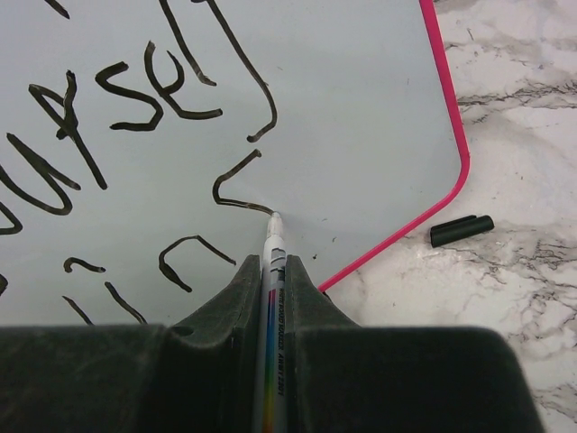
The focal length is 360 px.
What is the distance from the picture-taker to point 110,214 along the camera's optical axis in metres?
0.161

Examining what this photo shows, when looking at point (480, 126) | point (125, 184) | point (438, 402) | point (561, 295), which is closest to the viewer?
point (438, 402)

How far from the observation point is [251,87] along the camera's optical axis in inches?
5.98

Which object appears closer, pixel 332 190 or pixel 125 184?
pixel 125 184

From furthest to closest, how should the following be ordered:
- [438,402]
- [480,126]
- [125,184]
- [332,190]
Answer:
[480,126] > [332,190] > [125,184] > [438,402]

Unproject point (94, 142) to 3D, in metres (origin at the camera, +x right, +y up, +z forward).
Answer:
(-0.080, 0.031, 0.142)

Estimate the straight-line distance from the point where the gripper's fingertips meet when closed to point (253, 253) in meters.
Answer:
0.054

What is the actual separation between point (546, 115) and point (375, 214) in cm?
15.3

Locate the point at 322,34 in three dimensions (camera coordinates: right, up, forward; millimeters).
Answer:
(13, 78, 149)

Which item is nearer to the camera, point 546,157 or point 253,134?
point 253,134

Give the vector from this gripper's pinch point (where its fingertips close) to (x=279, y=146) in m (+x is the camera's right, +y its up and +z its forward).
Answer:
(0.000, 0.055, 0.024)

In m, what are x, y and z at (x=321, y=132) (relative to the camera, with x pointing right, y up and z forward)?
(0.015, 0.043, 0.176)

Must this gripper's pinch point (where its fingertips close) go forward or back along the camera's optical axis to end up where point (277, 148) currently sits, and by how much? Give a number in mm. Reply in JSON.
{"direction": "forward", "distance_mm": 24}

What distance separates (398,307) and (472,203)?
8.9 cm

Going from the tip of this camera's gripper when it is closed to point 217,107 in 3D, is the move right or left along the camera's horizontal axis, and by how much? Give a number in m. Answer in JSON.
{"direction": "left", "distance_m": 0.026}

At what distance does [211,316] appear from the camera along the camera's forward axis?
84 mm

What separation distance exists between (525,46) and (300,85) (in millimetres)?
212

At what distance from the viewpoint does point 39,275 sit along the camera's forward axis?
0.166 meters

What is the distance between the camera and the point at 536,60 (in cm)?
25.9

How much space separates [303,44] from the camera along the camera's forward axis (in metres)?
0.148

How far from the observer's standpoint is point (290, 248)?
204 millimetres

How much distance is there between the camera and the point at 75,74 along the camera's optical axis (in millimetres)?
129

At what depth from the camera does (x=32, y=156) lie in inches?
5.43

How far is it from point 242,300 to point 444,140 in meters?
0.166

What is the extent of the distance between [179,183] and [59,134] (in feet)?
0.165

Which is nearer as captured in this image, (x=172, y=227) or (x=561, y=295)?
(x=172, y=227)

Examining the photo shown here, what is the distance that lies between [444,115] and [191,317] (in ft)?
0.573
